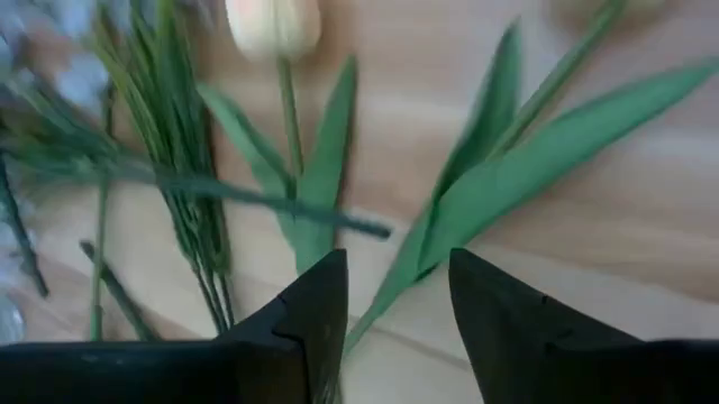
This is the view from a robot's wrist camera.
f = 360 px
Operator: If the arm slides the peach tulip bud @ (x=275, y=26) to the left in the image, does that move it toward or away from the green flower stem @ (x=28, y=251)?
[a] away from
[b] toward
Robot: b
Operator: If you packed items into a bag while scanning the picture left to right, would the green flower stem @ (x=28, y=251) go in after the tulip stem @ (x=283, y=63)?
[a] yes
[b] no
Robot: b
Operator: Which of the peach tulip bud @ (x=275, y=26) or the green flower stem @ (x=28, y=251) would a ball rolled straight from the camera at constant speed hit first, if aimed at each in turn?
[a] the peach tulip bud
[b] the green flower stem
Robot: a
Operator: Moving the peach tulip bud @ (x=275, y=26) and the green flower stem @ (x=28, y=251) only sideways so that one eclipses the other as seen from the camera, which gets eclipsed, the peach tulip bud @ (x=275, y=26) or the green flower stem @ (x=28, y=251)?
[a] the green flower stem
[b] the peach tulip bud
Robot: a
